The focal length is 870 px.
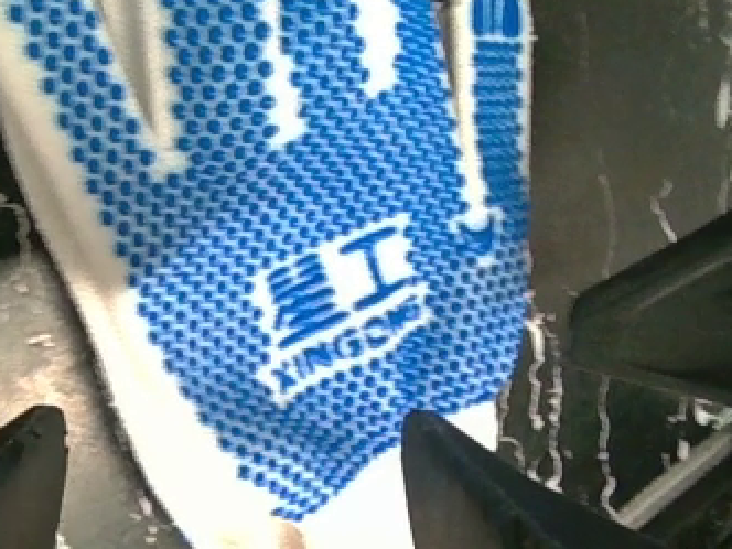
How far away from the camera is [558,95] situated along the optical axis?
270 millimetres

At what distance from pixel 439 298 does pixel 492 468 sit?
0.116 m

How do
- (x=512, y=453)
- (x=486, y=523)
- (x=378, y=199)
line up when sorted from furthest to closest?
(x=512, y=453) > (x=378, y=199) > (x=486, y=523)

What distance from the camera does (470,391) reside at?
233mm

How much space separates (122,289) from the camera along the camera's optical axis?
16.9cm

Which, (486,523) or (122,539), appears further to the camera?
(122,539)

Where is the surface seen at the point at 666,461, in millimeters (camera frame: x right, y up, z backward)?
(120, -76, -364)

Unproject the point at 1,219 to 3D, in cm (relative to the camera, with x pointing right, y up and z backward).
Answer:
(-7.3, 1.1, -16.5)

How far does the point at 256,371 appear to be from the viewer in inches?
7.76

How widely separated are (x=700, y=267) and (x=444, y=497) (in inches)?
4.53

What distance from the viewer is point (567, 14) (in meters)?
0.264

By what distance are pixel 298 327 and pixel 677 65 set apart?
175 mm

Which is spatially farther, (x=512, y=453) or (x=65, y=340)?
(x=512, y=453)

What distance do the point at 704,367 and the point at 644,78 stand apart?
0.385 feet

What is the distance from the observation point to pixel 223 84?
0.168m

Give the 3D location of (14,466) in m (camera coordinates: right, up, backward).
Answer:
(-0.048, -0.026, -0.111)

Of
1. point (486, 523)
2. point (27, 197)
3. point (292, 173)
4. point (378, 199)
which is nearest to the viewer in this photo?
point (486, 523)

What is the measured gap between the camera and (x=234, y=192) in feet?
0.604

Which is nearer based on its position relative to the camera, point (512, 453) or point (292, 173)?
point (292, 173)

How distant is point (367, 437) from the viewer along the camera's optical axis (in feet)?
0.708

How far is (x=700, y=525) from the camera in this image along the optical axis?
1.245 ft

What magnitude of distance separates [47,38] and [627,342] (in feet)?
0.489

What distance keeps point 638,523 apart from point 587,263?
12.9cm
